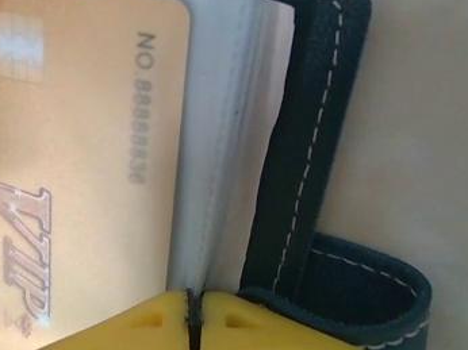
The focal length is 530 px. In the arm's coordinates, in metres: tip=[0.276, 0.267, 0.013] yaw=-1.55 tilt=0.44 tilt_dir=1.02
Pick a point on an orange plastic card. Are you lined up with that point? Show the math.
Orange plastic card: pixel (33, 183)
Going straight down, the gripper lands at: (208, 306)
Offset right in the picture ≈ -0.026 m
Offset up in the picture ≈ 0.026 m
Picture right, in the arm's axes = (cos(yaw), sin(yaw)) = (cos(-1.55), sin(-1.55)) = (0.021, -1.000)
Picture up, in the arm's axes = (-sin(yaw), cos(yaw)) = (1.000, 0.021)
Move = offset right × picture right + offset up × picture up = -0.026 × (0.021, -1.000) + 0.026 × (1.000, 0.021) = (0.025, 0.027) m
New position = tip + move = (0.276, 0.267) + (0.025, 0.027) = (0.301, 0.294) m
Length of the move = √(0.025² + 0.027²) = 0.037 m
Lined up (within 0.02 m)? 0.037 ≥ 0.02, so no
